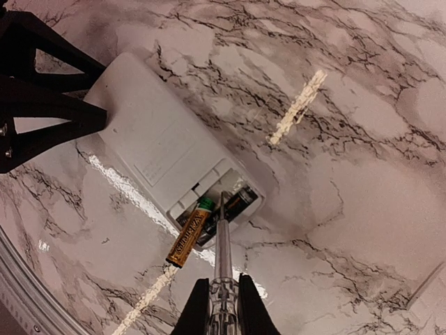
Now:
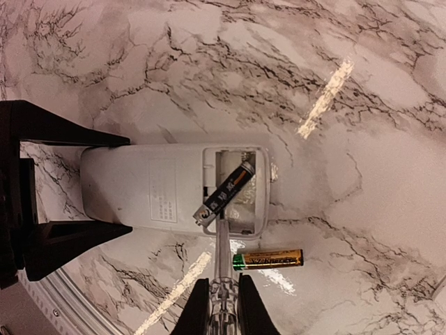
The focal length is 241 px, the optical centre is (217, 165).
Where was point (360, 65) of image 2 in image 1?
[347, 97]
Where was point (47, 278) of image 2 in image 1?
[28, 295]
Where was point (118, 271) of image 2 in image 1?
[103, 289]
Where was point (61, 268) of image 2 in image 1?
[43, 285]
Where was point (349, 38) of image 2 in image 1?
[338, 69]
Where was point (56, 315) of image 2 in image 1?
[37, 330]
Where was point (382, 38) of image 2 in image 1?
[369, 71]
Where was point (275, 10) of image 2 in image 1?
[268, 37]
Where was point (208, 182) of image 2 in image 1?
moved
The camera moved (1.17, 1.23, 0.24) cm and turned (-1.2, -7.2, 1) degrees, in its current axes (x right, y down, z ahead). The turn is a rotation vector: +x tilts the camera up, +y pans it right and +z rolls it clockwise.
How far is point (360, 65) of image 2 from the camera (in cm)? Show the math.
In image 1: (347, 97)
Lens distortion: too large to triangulate
Depth ≈ 11.6 cm
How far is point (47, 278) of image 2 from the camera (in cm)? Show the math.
In image 1: (28, 295)
Lens distortion: too large to triangulate
Depth ≈ 21.6 cm
